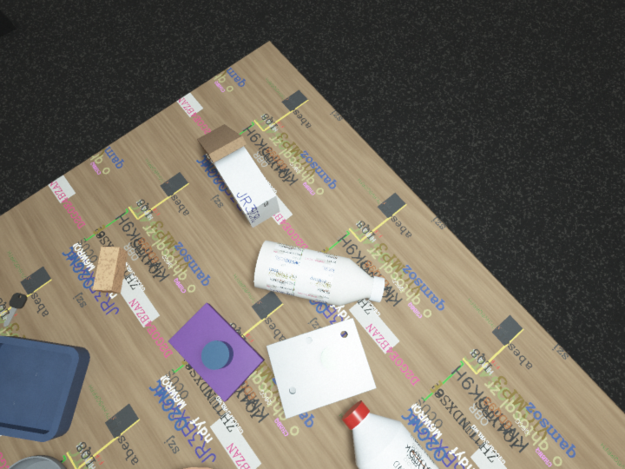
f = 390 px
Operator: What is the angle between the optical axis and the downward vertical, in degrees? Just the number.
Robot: 16
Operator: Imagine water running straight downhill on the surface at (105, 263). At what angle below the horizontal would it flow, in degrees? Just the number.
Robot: 0
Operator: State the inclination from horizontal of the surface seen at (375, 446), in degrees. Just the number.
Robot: 36
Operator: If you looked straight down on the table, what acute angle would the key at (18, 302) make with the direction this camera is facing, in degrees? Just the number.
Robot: 17
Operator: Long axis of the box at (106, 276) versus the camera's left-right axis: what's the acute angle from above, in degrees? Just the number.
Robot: 88
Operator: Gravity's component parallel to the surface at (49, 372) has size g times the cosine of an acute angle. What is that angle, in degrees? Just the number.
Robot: 90
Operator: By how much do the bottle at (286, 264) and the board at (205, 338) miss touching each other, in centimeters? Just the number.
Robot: 6
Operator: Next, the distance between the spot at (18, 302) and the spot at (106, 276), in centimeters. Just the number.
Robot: 12
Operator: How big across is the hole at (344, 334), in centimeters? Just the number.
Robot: 1
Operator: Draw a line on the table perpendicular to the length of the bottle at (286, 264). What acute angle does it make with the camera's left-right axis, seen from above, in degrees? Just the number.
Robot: 77
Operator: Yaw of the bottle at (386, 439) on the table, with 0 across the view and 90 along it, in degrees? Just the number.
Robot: 49
